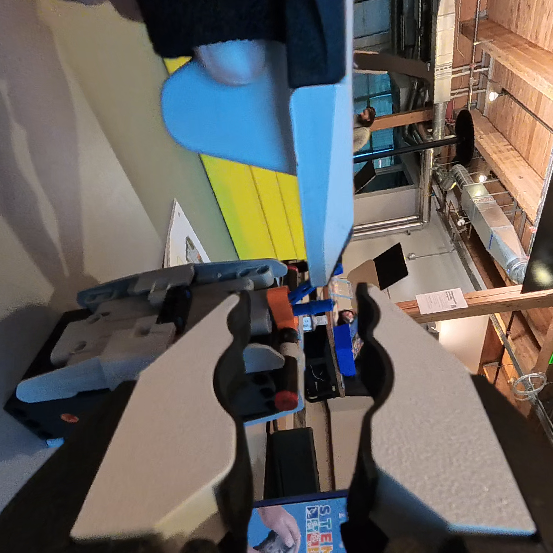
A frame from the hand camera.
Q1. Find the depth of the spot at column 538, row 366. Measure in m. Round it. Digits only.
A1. 4.22

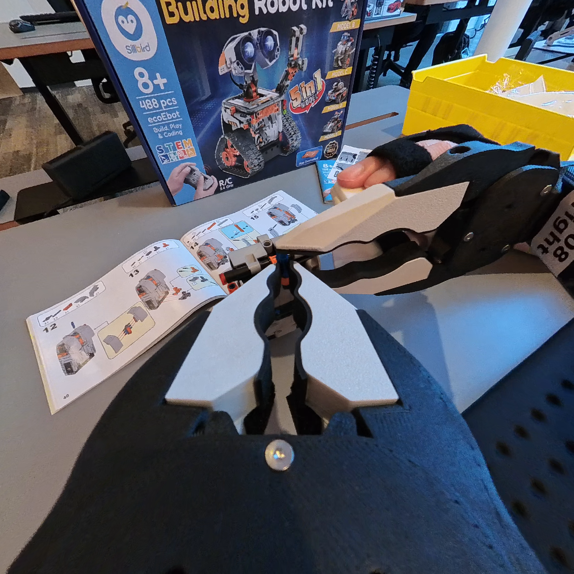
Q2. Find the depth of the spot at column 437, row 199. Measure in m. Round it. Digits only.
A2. 0.12

